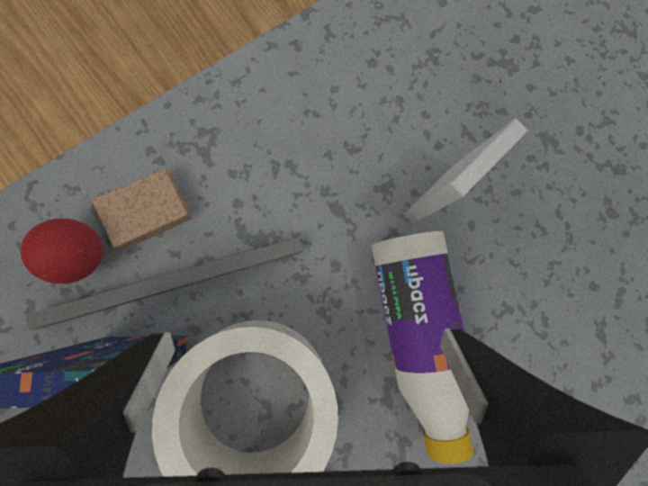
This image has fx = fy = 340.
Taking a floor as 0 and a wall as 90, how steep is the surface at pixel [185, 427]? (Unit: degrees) 90
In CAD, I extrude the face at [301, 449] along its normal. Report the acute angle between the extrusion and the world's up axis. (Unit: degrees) 89
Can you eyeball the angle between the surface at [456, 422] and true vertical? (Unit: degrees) 65
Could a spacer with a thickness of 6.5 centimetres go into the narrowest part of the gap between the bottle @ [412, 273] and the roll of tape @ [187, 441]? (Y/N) N
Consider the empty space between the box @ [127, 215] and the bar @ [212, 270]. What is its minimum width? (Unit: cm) 2.8
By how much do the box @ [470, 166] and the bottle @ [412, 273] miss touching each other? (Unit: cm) 1.4
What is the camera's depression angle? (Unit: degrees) 80
